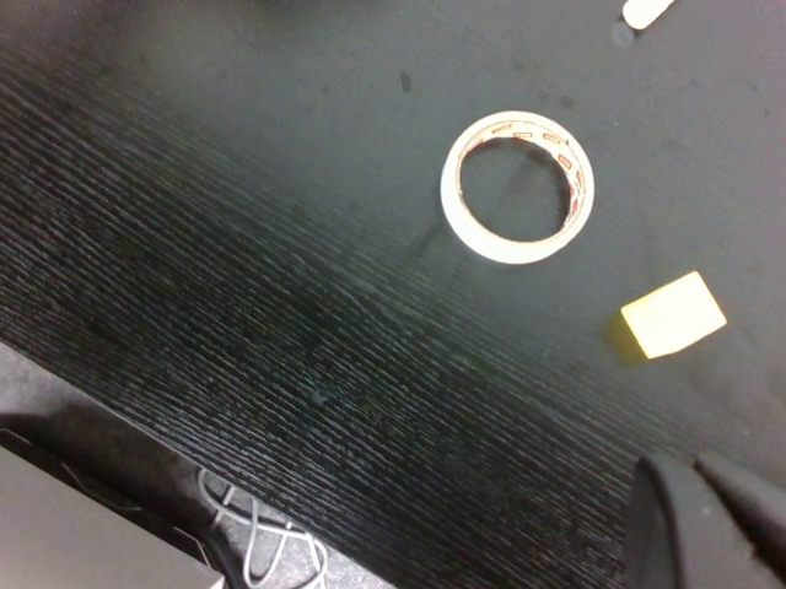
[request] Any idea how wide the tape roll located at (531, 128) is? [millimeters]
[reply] Approximately 93 mm
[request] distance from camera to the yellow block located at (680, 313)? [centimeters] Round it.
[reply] Approximately 44 cm
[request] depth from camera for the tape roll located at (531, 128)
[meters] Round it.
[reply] Approximately 0.47 m
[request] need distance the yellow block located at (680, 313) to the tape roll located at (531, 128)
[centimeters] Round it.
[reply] Approximately 15 cm
